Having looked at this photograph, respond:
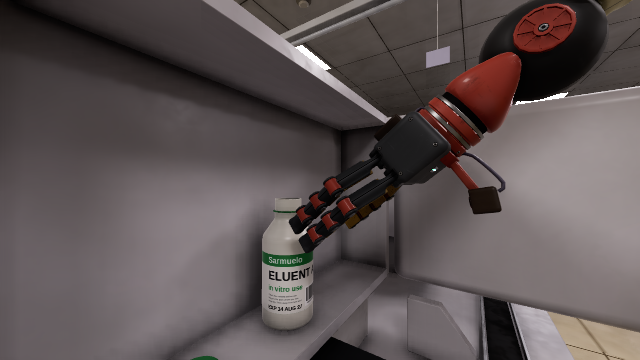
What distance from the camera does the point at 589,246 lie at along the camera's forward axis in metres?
0.401

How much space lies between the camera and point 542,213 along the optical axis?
1.428 ft

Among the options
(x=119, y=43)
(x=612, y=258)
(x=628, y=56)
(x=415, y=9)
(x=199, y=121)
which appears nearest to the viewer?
(x=119, y=43)

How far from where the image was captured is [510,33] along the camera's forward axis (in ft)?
0.616

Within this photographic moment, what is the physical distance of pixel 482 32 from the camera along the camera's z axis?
6.741ft

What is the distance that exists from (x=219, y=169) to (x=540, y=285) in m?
0.605

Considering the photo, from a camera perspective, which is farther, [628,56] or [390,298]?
[628,56]

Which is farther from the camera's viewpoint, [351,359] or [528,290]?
[528,290]

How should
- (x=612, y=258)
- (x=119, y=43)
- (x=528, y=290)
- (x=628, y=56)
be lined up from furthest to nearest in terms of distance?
(x=628, y=56), (x=528, y=290), (x=612, y=258), (x=119, y=43)

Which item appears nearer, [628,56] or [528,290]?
[528,290]

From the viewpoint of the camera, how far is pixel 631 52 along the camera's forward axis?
7.755 feet

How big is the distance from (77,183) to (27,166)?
3.3 centimetres

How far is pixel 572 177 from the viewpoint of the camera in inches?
16.27

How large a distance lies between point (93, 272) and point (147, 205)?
0.076 meters

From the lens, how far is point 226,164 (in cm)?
35.3

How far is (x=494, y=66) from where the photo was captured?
7.55 inches

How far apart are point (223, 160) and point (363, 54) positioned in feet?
8.174

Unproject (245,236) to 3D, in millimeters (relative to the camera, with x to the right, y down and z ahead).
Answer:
(-122, 92, 382)

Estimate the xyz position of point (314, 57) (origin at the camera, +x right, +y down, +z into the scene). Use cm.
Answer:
(-5.8, -128.5, 245.1)

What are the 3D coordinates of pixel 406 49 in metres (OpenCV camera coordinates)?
(0.858, -1.294, 2.318)

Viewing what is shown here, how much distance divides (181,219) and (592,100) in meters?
0.680

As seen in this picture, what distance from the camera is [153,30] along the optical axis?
225mm

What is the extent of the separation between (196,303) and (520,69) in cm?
43.2
